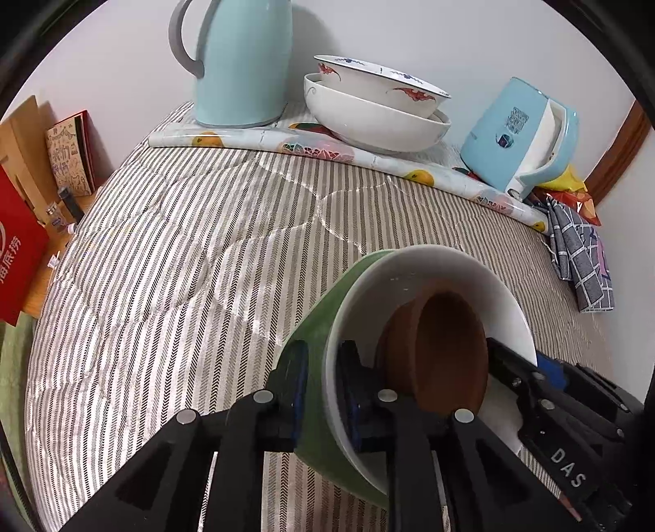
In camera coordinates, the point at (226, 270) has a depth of 173 millimeters.
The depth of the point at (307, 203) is 218 millimeters.
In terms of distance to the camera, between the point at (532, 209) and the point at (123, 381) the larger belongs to the point at (532, 209).
